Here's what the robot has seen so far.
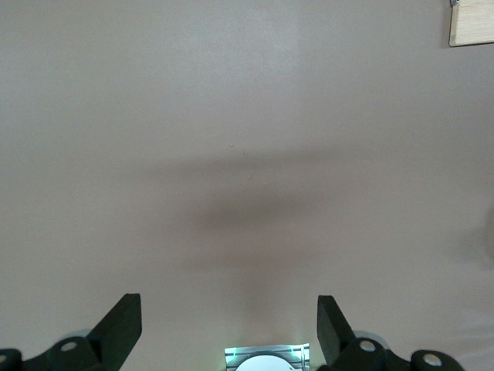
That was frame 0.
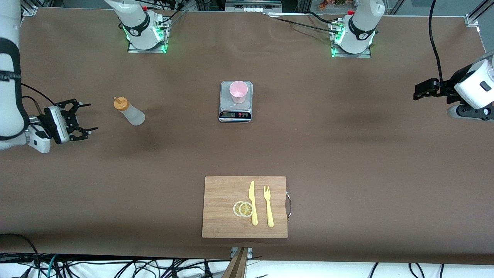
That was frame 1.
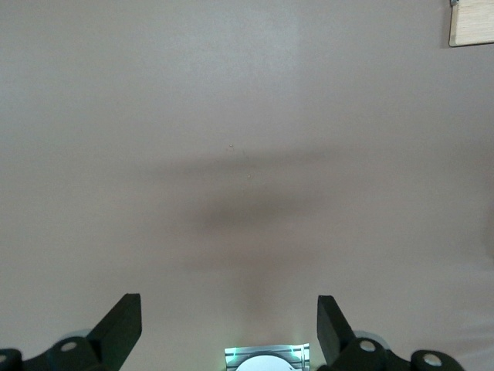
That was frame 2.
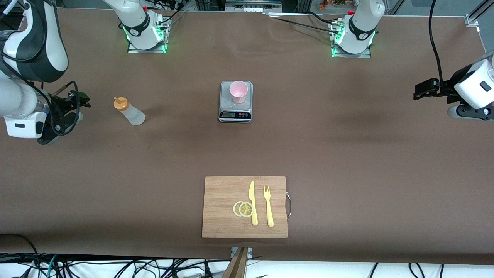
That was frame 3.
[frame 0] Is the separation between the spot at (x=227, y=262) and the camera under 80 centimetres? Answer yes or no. Yes
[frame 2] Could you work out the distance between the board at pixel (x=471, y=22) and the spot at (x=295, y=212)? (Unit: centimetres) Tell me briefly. About 43.5 centimetres.
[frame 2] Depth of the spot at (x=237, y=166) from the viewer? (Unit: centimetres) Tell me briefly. Roughly 56.2 centimetres.
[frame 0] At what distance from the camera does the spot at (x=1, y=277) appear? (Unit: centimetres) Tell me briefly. 62.9 centimetres or so.
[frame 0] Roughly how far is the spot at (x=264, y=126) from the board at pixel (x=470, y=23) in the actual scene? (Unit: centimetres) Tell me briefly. Close to 37.8 centimetres.
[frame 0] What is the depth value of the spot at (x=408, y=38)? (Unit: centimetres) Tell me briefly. Approximately 49.7 centimetres.
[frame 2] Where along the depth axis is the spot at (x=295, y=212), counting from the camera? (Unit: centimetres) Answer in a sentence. I'd estimate 59.2 centimetres.
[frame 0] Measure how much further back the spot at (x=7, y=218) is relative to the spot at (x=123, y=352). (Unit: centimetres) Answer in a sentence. It's 46.0 centimetres deeper.
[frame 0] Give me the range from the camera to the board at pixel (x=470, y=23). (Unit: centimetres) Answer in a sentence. Its depth is about 49.3 centimetres.
